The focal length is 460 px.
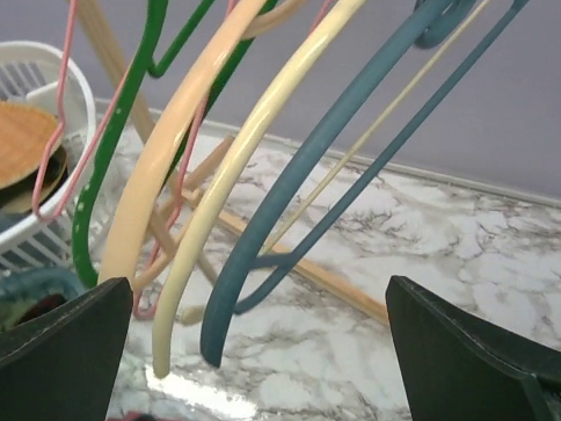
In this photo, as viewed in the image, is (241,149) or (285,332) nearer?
(241,149)

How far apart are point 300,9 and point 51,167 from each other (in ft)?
1.46

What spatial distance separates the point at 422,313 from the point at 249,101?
2.268 ft

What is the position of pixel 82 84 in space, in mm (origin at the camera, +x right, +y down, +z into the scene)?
(-295, -188, 678)

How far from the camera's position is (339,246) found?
68.0 centimetres

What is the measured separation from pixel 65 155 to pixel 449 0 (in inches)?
26.27

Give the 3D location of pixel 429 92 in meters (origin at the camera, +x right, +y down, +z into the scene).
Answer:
(0.203, -0.161, 0.626)

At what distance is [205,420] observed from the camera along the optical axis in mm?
566

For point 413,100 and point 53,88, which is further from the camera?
point 53,88

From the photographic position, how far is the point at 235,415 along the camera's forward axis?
1.857 feet

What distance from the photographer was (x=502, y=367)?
0.246ft

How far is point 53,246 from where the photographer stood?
25.18 inches

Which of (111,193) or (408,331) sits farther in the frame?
(111,193)

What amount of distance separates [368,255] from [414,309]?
556 millimetres

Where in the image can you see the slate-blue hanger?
(318, 144)

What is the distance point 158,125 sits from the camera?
0.21 meters

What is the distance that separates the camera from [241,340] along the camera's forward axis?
0.62m

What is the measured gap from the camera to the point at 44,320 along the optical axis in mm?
105
